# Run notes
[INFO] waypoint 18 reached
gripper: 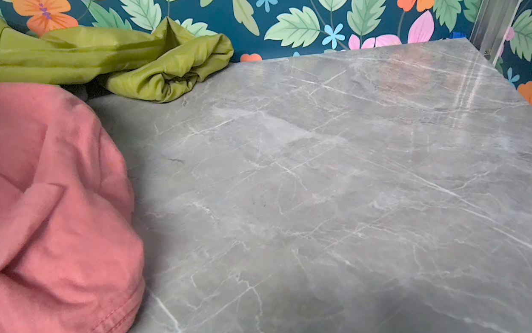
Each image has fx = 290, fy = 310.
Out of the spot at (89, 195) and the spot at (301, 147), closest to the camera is the spot at (89, 195).
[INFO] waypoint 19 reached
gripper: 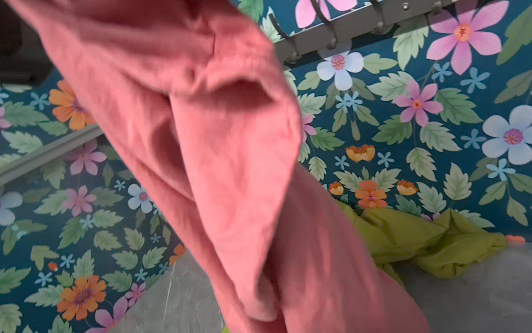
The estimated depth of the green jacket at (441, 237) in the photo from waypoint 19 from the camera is 47.6 cm.
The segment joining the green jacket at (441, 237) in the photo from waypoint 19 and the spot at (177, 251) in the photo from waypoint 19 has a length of 77.7 cm.
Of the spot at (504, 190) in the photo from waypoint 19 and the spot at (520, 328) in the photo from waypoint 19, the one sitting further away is the spot at (504, 190) in the photo from waypoint 19.
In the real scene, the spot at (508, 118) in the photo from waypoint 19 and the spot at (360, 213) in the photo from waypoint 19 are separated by 32.4 cm, point to point.
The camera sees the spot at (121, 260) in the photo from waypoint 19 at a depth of 82.5 cm.
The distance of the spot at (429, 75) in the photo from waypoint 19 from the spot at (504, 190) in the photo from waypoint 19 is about 22.2 cm.
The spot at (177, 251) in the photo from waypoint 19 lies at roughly 95.1 cm from the camera.
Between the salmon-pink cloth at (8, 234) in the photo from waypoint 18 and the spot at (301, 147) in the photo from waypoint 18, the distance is 21.5 cm.
